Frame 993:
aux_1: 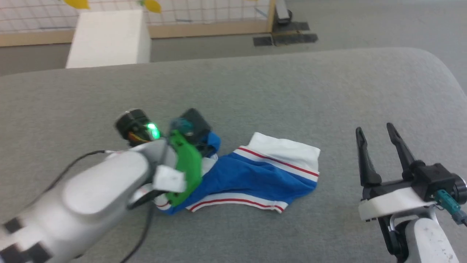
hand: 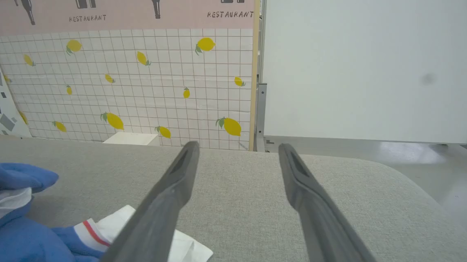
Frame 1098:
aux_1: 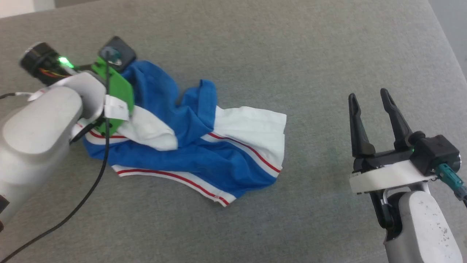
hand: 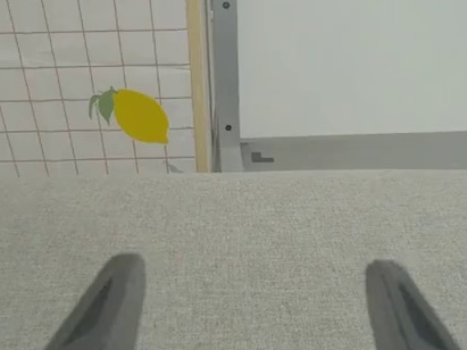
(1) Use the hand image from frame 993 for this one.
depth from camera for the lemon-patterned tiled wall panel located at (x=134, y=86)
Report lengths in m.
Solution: 0.909
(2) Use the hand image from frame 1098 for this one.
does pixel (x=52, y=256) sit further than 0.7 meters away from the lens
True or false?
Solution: false
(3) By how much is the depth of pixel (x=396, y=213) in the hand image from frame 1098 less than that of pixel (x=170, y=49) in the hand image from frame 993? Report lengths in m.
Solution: 0.504
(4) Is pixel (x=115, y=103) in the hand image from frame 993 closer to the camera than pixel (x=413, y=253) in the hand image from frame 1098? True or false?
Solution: false
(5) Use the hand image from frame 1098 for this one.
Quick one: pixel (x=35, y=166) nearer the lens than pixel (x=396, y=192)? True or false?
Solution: false
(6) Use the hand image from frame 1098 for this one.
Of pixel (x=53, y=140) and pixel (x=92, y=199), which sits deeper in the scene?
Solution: pixel (x=53, y=140)
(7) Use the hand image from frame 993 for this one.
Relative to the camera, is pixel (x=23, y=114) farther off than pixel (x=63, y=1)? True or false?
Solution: true
